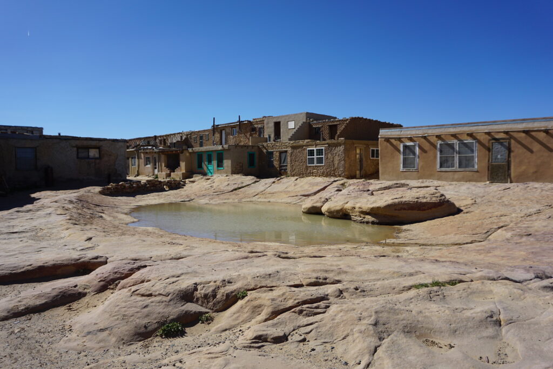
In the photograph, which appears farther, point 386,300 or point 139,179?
point 139,179

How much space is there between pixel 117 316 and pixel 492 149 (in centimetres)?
1710

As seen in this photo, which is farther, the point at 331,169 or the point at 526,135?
the point at 331,169

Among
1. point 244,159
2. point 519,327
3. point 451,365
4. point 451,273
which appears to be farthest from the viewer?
point 244,159

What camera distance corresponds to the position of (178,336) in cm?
391

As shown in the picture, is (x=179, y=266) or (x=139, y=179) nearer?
(x=179, y=266)

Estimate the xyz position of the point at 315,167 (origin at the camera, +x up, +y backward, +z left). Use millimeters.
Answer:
(1196, -25422, -2671)

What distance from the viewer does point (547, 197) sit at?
12.5m

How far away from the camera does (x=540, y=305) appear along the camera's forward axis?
4.09 m

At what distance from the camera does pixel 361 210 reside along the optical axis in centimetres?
1416

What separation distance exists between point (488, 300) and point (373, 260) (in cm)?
209

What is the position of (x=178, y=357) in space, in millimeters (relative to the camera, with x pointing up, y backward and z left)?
(-1580, -3359, 896)

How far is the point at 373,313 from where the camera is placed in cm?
390

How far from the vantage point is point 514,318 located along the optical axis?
3.86 m

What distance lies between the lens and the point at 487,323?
3.79 meters

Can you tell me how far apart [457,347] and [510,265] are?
10.2ft

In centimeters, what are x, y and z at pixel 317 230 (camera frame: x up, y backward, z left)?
(-157, -1255, -141)

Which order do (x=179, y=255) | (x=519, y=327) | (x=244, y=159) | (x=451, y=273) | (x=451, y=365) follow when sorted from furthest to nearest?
(x=244, y=159) → (x=179, y=255) → (x=451, y=273) → (x=519, y=327) → (x=451, y=365)

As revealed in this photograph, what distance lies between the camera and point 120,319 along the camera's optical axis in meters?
4.14

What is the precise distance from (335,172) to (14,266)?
20.3m

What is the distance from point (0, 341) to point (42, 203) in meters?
12.2

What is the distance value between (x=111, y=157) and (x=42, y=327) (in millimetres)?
23474

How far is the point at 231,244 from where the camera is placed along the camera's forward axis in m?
8.57
